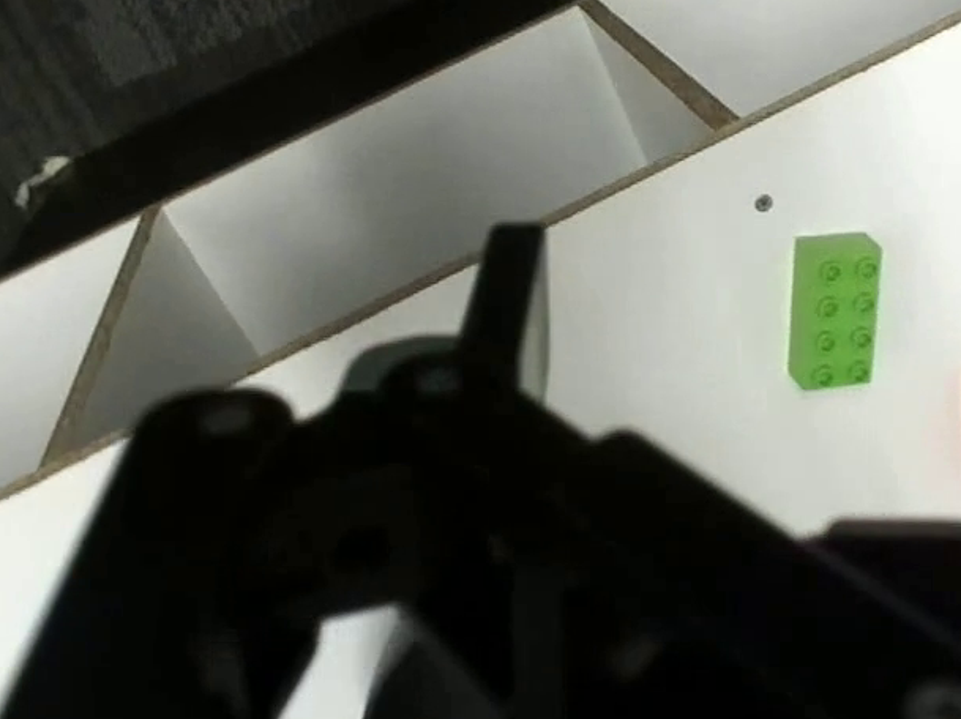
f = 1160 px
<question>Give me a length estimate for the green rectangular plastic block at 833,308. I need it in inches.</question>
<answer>It measures roughly 2.7 in.</answer>
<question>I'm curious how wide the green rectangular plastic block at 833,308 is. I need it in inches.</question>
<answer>I'd say 1.4 in.</answer>
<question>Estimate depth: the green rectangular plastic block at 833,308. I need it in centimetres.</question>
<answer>Around 49.0 cm.</answer>
